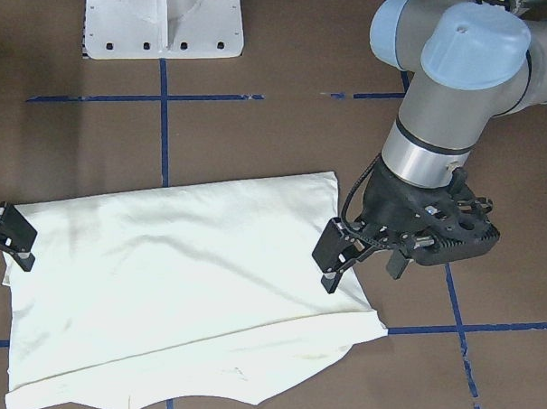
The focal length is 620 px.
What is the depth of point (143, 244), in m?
0.878
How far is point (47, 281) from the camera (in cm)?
83.0
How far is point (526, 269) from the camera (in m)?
0.902
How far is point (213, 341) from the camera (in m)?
0.818
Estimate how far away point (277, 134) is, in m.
0.973
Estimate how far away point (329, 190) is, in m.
0.914
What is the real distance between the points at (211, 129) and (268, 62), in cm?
16.6
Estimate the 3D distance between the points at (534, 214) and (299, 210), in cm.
36.5
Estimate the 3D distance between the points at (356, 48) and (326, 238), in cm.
54.2
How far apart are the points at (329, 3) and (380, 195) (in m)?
0.626
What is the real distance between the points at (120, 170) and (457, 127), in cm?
52.9
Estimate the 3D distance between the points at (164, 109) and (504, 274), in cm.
56.4
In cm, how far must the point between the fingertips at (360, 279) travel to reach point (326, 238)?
10.6
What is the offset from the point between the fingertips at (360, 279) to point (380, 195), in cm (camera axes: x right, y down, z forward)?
-0.9, -8.8, -12.0
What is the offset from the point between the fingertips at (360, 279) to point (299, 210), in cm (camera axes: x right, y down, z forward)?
-5.0, -9.2, 15.0
